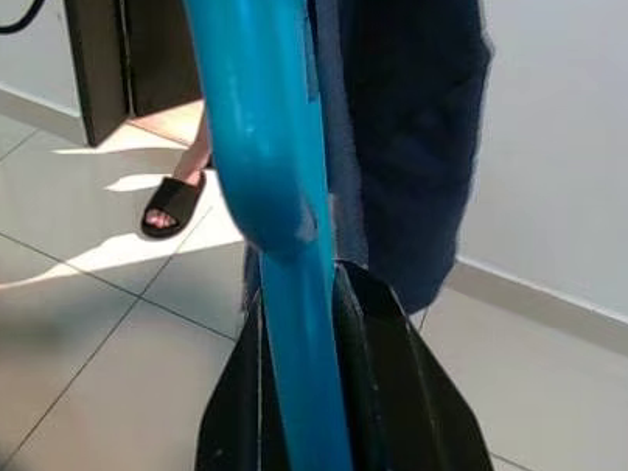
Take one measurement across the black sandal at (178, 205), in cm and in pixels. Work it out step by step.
Real span ≈ 9.2 cm
Endpoints: (154, 194), (193, 213)
Apparent span = √((193 - 154)² + (213 - 194)²) = 43 px
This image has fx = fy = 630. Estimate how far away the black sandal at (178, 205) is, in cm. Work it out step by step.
Distance = focal length · real span / apparent span = 630 · 9.2 / 43 = 134.8 cm
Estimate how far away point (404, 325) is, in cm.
8.1
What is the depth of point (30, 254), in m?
1.243
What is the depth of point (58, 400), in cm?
103.6
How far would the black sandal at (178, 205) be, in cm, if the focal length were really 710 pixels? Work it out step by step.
Distance = focal length · real span / apparent span = 710 · 9.2 / 43 = 151.9 cm
